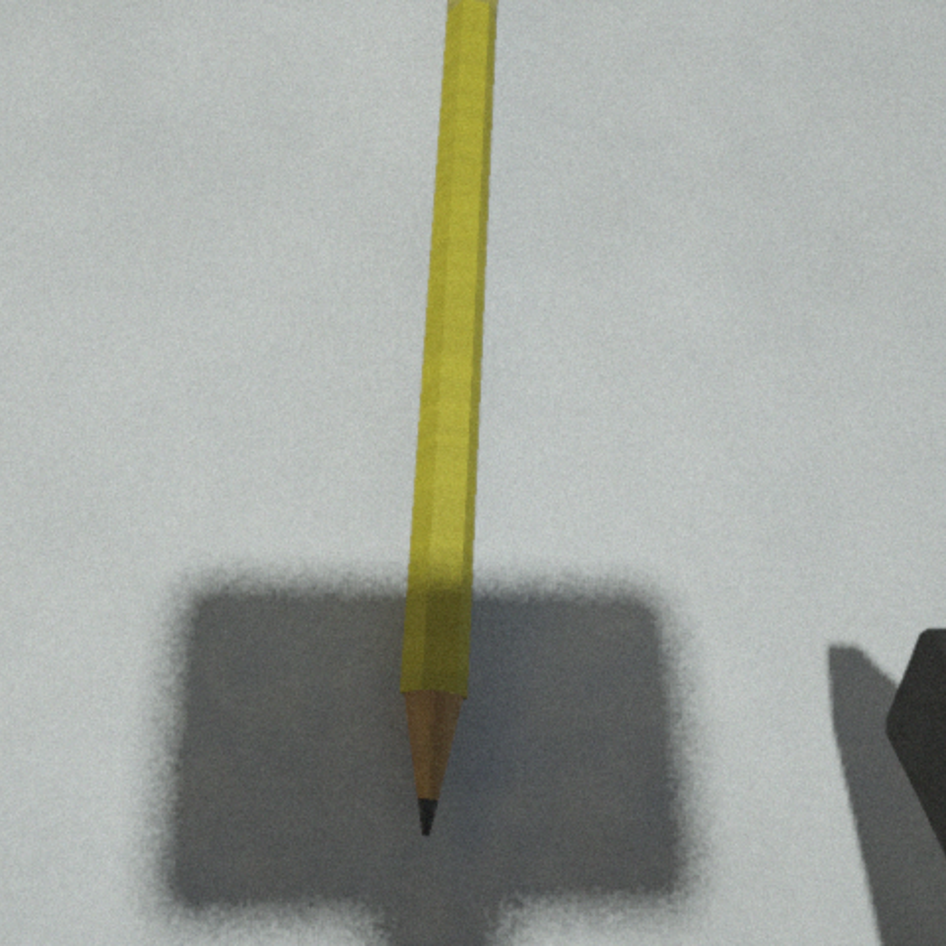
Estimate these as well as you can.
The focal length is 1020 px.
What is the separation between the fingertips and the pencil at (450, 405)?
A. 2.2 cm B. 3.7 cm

B.

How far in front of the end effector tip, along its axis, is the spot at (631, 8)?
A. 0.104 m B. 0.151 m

A.

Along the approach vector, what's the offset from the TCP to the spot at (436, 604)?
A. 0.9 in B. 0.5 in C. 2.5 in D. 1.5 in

B.

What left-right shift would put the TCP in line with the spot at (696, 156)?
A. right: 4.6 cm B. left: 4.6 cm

A.

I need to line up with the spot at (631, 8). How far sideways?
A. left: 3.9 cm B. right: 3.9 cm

B.

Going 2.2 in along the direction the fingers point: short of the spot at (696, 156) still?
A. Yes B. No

A.

